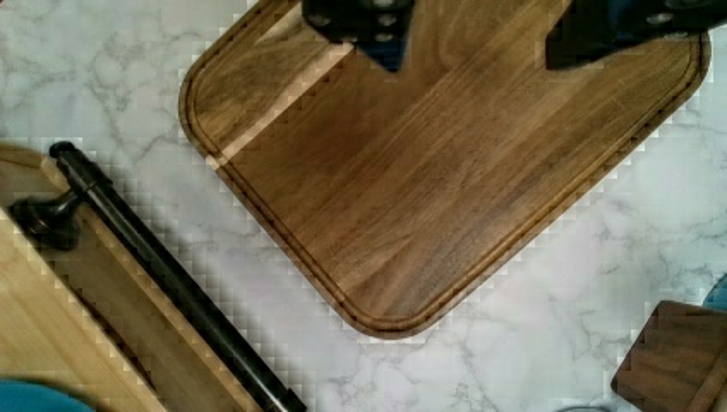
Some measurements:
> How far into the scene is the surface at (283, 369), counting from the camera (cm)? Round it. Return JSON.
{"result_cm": 45}
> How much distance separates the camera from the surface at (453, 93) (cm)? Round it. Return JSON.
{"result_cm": 45}
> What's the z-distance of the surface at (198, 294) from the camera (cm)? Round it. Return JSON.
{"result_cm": 38}
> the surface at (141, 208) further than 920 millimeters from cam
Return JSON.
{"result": false}
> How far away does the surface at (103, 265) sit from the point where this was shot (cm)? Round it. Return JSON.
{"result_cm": 42}
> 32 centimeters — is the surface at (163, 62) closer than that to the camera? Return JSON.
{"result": false}
